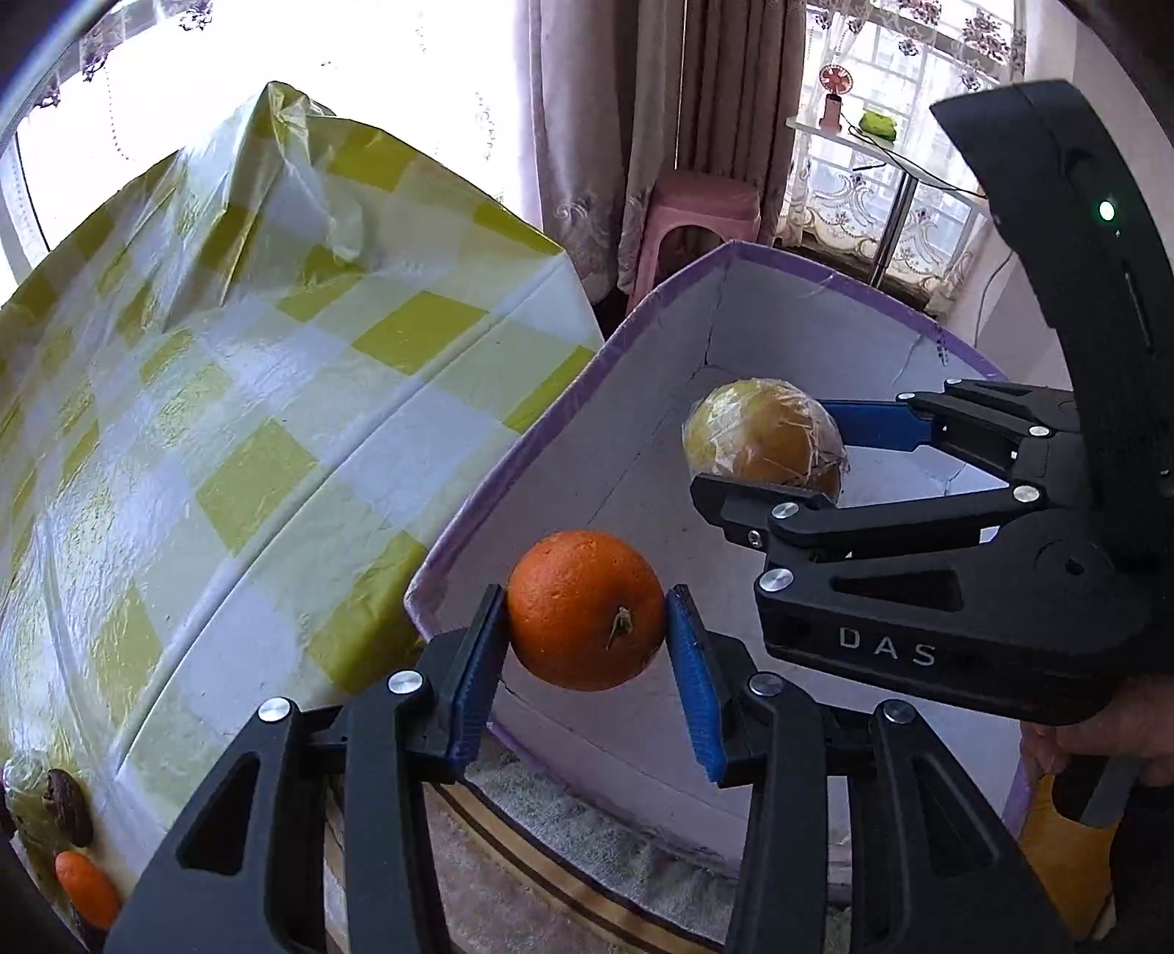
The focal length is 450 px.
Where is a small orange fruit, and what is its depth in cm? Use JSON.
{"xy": [585, 601], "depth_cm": 10.2}
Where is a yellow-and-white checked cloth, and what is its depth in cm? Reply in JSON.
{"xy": [266, 369], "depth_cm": 20.1}
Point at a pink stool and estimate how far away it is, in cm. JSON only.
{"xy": [715, 203], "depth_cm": 89.8}
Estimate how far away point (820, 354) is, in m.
0.297
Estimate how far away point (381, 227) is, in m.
0.225
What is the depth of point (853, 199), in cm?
118.7
